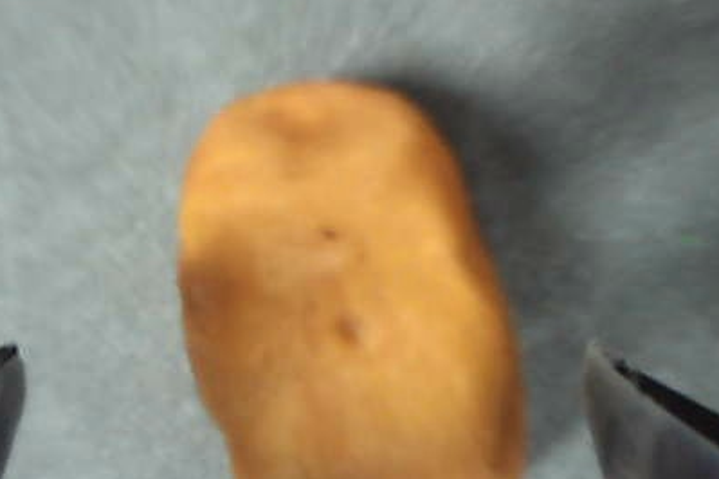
**I want to know how far the potato at (352,350) is from the camera. Round it. Tell me briefly.**
Roughly 5 inches.

